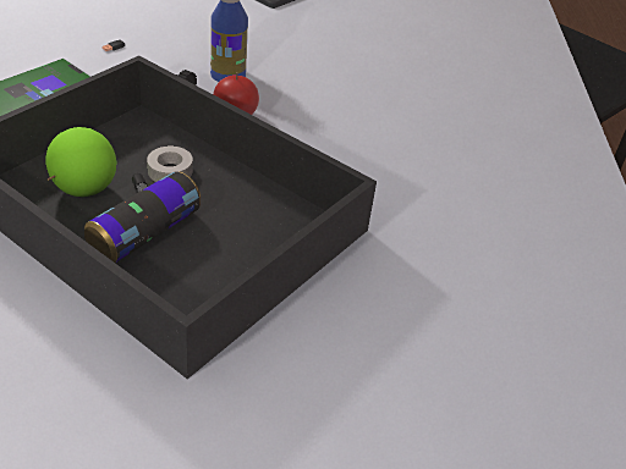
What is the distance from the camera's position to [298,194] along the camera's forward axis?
94.9cm

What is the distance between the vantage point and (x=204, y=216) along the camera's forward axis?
90.3 cm

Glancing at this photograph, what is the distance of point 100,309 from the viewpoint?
0.780 m

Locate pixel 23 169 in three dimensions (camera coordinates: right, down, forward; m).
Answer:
(-0.363, -0.082, 0.939)

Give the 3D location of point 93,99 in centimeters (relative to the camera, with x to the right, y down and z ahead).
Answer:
(-29.1, -17.9, 99.1)

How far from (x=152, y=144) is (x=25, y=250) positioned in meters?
0.241

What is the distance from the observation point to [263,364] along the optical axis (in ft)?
2.466

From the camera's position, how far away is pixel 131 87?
3.404 ft

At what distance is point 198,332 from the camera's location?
70.3 cm

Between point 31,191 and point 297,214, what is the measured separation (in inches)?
12.78

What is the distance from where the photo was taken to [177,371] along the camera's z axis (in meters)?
0.735

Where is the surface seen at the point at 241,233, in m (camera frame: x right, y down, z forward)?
(-0.084, -0.001, 0.887)

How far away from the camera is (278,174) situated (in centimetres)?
95.5

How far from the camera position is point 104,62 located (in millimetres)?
1155
